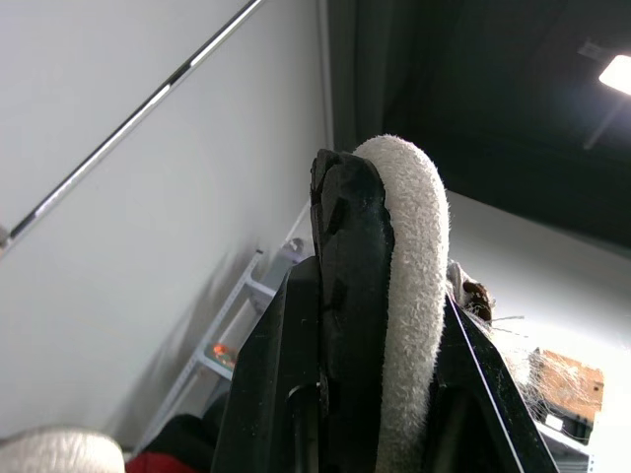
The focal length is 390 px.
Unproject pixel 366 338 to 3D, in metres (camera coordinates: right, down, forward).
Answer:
(0.008, 0.016, 0.061)

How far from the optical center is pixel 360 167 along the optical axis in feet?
0.234

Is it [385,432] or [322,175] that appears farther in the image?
[322,175]

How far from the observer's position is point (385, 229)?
65 mm

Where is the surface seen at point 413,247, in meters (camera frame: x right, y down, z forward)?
(0.015, 0.002, 0.061)

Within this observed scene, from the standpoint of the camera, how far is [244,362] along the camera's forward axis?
0.062m

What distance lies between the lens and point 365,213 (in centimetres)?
6.5

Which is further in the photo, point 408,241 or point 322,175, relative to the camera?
point 322,175

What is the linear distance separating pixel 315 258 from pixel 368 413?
35 millimetres

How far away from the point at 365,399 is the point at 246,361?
0.77 inches

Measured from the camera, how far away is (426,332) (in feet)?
0.193

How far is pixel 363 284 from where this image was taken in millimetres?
63

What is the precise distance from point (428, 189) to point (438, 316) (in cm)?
2.1

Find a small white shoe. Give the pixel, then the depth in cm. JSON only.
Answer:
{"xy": [414, 247], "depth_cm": 6.1}

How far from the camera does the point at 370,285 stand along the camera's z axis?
6.3 centimetres

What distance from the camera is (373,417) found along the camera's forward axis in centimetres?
6.0
